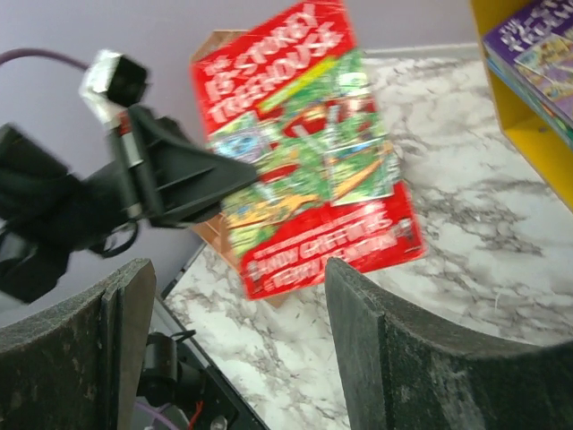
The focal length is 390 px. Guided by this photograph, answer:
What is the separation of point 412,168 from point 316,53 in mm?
424

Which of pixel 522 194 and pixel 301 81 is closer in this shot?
pixel 301 81

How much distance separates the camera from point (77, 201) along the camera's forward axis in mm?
320

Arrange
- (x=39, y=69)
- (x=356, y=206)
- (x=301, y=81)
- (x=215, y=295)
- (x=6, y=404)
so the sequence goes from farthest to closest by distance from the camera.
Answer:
(x=215, y=295)
(x=39, y=69)
(x=301, y=81)
(x=356, y=206)
(x=6, y=404)

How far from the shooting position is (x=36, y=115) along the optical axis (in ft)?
2.003

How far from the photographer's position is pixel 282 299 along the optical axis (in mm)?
641

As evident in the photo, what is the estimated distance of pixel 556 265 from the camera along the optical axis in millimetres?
467

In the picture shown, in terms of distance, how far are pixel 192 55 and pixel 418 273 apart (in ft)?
1.795

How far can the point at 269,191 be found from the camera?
282mm

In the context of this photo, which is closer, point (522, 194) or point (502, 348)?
point (502, 348)

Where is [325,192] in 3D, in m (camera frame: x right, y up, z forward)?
(0.026, 0.015, 0.267)

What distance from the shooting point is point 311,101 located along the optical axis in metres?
0.275

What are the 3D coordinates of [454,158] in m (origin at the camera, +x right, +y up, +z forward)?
(0.257, 0.088, 0.623)

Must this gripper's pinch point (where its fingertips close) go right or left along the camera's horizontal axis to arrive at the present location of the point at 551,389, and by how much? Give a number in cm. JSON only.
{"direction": "right", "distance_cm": 4.7}

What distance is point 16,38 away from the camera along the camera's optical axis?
1.855ft

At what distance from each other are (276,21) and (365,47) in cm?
71.7

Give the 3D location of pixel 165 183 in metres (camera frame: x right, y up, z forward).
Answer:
(-0.096, 0.025, 0.300)

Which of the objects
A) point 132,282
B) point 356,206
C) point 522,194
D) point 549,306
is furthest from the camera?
point 522,194

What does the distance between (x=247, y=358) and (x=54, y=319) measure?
0.571 m

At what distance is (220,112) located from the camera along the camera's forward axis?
30.0 cm

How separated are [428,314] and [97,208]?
29.9 centimetres

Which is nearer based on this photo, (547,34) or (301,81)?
(301,81)

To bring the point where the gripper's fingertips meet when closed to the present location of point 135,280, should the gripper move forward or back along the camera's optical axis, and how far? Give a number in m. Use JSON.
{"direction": "back", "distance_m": 0.029}

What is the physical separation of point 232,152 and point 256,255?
0.264ft

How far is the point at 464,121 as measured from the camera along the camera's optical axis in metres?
0.654

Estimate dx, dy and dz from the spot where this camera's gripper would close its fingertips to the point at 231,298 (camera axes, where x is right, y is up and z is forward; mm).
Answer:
(-83, -134, 558)

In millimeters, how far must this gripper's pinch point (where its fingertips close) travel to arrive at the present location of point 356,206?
129
